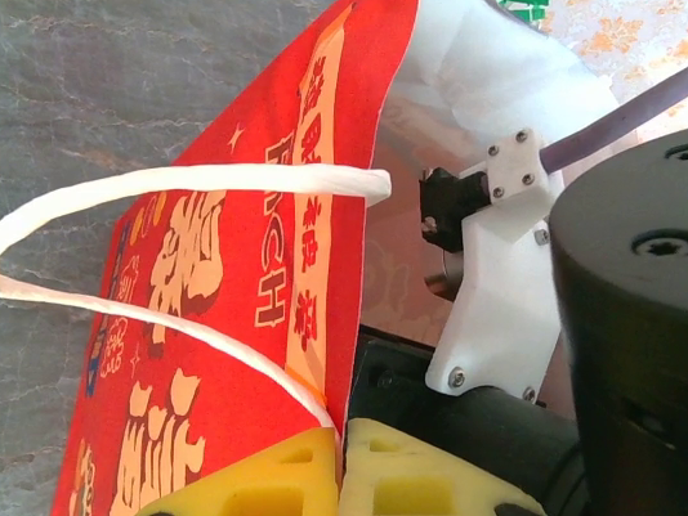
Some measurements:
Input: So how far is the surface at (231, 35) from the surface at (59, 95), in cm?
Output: Roughly 15.5 centimeters in a straight line.
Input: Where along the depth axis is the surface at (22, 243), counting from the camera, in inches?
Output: Maybe 11.2 inches.
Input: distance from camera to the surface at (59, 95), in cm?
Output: Maybe 31.7 centimeters.
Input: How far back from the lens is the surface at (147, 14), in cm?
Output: It's 37.0 centimeters away.
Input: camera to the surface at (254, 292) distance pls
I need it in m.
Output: The camera is 0.130 meters from the surface at (254, 292).
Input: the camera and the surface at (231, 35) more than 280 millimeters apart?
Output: Yes
